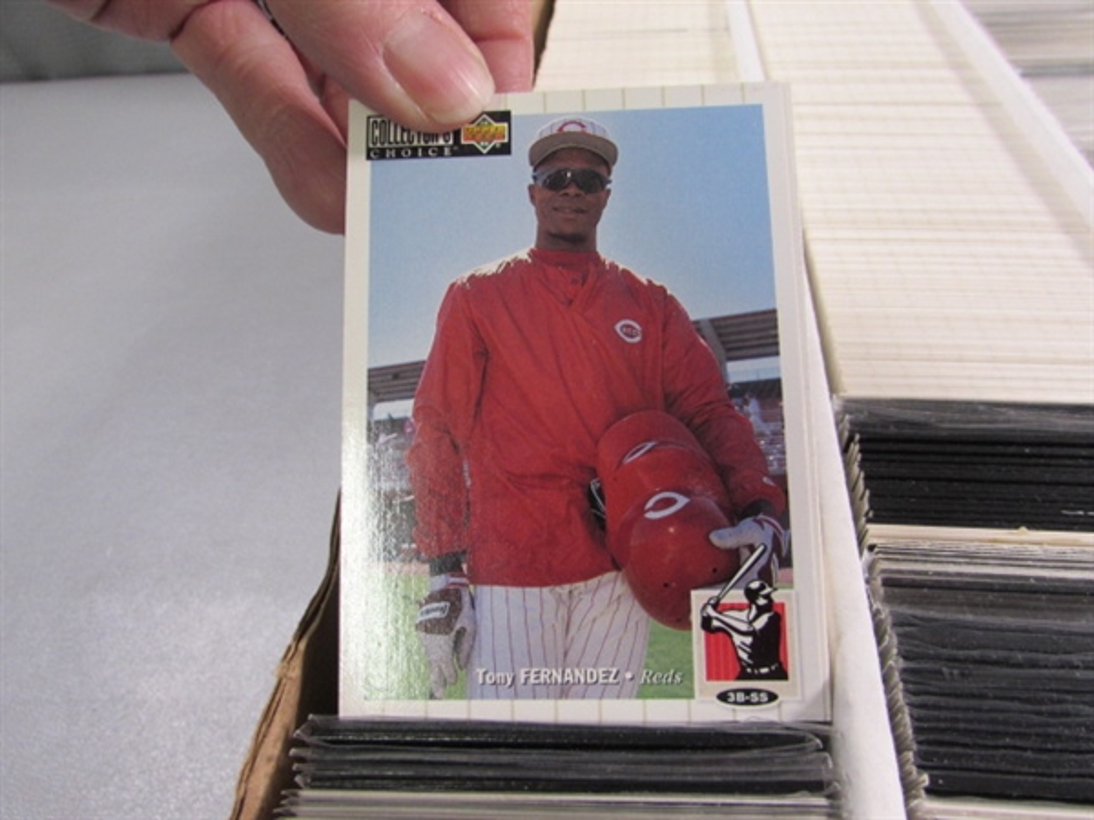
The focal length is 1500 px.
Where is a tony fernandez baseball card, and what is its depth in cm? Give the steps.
Position in the image: (580, 418)
Endpoints: (575, 95), (586, 718)
Size in the image = sqrt((586 - 575)**2 + (718 - 95)**2) = 623 px
True size ~ 8.9 cm
Depth = focal length * true size / size in the image = 1500 * 8.9 / 623 = 21.4 cm
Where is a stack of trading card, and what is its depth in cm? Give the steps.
Position in the image: (560, 768)
Endpoints: (298, 768), (834, 779)
Size in the image = sqrt((834 - 298)**2 + (779 - 768)**2) = 536 px
True size ~ 7.1 cm
Depth = focal length * true size / size in the image = 1500 * 7.1 / 536 = 19.9 cm
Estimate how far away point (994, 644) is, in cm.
21.4
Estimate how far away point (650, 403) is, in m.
0.213
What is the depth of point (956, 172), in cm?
28.2
